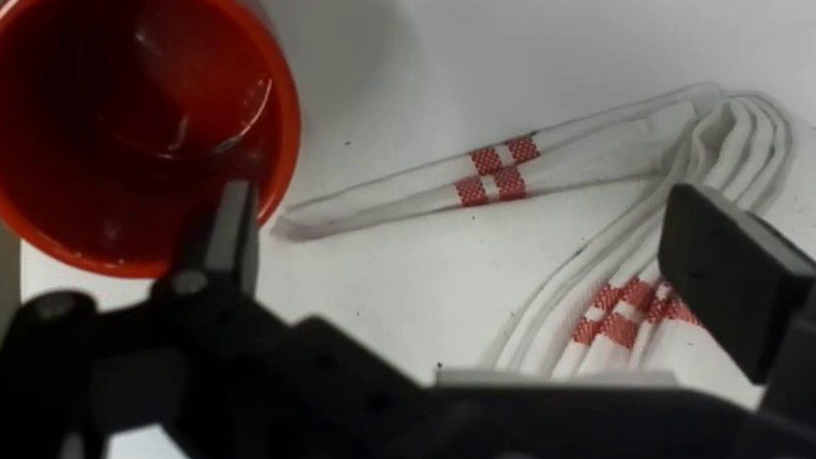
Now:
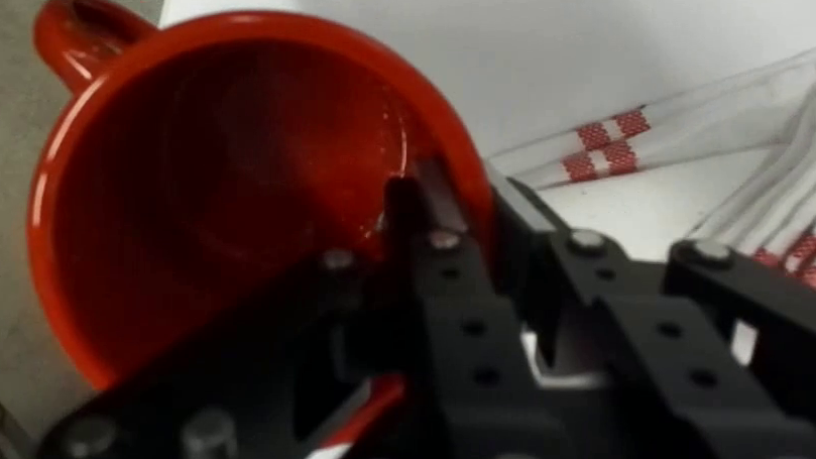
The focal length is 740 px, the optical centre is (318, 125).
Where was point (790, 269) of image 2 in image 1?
[658, 301]
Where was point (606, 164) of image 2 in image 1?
[496, 190]
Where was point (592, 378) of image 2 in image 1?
on the gripper
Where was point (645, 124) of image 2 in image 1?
[535, 151]
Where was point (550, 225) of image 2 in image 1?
on the gripper
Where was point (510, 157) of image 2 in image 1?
[409, 178]
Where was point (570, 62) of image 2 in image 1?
[467, 86]
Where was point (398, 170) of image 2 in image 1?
moved
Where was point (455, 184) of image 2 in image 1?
on the gripper
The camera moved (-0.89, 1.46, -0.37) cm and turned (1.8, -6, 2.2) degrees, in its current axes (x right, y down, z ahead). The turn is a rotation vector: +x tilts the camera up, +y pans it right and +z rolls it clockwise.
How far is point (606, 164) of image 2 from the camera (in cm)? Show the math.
In image 1: (496, 190)
Lens distortion: small
With the camera's turn undone = (496, 190) rotated by (-1.8, 6, -2.2) degrees = (584, 207)
Disparity in y = 207 - 164 = 43 px
Pixels from centre = 207 - 125 = 82 px
Depth = (focal length · move down - pixels from centre · move ahead) / disparity = (740 · 1.46 - 82 · (-0.37)) / 43 = (1080.4 - (-30.34)) / 43 = 1110.74 / 43 = 25.8 cm
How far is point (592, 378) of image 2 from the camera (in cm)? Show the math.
In image 1: it moves with the camera, so can't triangulate
Depth ≈ 10.2 cm
